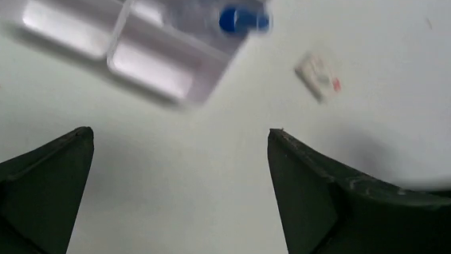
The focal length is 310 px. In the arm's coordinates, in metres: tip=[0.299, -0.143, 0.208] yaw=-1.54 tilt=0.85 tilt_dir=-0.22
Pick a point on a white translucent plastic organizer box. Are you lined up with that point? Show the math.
White translucent plastic organizer box: at (129, 32)
Spot straight below the gripper: (136, 103)
Offset right in the image ≈ -0.008 m
Offset up in the image ≈ 0.074 m
Image right, in the arm's axes = (cos(yaw), sin(yaw)) = (cos(-1.54), sin(-1.54)) = (0.031, -1.000)
Image up, in the arm's axes = (-sin(yaw), cos(yaw)) = (1.000, 0.031)
Move = offset right × image right + offset up × image up = -0.008 × (0.031, -1.000) + 0.074 × (1.000, 0.031) = (0.074, 0.010) m
Target = tip + move = (0.299, -0.143) + (0.074, 0.010) = (0.373, -0.133) m
Distance to move = √(0.074² + 0.010²) = 0.075 m
Lined up (within 0.02 m)? 0.075 ≥ 0.02, so no
